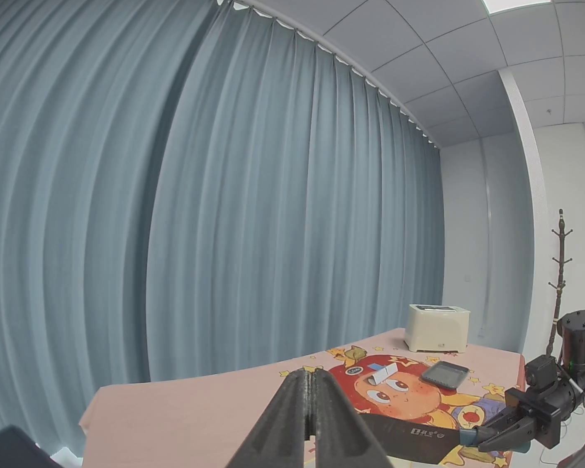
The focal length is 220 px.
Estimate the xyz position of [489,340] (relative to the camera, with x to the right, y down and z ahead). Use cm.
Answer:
(244.2, 124.5, 183.3)

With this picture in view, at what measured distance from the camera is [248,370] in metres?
0.502

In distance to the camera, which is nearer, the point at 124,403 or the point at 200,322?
the point at 124,403

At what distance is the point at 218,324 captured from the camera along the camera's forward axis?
97.4 centimetres

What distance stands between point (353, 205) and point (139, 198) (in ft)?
4.192

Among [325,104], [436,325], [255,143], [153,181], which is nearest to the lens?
[436,325]

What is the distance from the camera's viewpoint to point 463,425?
0.786 feet

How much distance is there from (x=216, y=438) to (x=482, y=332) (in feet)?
10.320

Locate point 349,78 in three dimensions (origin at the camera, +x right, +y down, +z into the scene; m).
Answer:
(0.483, -1.394, 1.678)

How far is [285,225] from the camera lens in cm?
121.4

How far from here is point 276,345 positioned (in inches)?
43.31

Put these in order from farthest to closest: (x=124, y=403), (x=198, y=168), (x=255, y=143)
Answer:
(x=255, y=143) → (x=198, y=168) → (x=124, y=403)

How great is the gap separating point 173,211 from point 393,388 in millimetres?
1031

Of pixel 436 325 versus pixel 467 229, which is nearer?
pixel 436 325

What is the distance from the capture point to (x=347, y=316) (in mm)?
1420

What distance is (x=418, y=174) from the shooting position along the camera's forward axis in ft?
7.409

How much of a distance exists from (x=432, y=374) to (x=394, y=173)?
1.840 m

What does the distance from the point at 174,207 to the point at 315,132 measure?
992 mm

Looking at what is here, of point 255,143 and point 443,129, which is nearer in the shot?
point 255,143

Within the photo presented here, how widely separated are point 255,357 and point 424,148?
2.978 m

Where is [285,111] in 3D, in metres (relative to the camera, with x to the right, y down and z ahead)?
(-0.049, -0.757, 1.259)

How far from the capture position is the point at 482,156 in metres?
2.243

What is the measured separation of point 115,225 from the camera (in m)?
0.730
